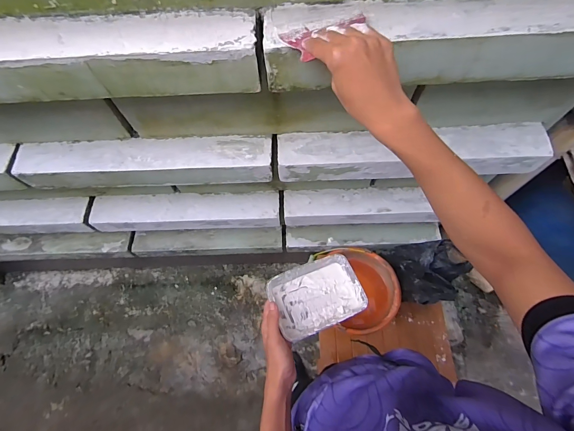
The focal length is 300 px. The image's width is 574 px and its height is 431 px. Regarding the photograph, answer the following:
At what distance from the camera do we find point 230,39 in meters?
0.418

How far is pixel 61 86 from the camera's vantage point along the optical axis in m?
0.459

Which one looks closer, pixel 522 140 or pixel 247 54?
pixel 247 54

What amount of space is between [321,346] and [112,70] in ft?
3.359

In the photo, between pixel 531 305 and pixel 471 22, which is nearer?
pixel 531 305

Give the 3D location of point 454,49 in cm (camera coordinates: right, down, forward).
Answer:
(23.6, -23.3, 42.0)

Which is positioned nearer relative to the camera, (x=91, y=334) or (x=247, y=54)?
(x=247, y=54)

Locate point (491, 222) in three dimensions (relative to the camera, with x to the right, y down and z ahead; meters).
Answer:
(0.237, 0.008, 0.347)

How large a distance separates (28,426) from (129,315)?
1.841ft

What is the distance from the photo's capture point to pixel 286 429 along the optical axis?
45.9 cm

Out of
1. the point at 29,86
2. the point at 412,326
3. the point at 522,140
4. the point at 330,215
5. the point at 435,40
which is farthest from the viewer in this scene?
the point at 412,326

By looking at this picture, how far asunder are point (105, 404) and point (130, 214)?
3.313ft

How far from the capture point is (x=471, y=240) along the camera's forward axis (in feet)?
1.200

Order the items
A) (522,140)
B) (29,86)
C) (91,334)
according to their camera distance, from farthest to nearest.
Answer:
(91,334), (522,140), (29,86)

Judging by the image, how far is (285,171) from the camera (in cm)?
68.9

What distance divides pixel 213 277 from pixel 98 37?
51.22 inches

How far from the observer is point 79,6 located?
0.438m

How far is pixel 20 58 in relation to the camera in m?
0.417

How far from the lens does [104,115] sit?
0.648 m

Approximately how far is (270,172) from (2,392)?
1.701m

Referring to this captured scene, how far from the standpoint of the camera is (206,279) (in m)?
1.588

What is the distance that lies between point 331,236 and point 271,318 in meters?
0.713

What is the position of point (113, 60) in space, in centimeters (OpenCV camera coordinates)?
(-24.5, -21.9, 42.2)
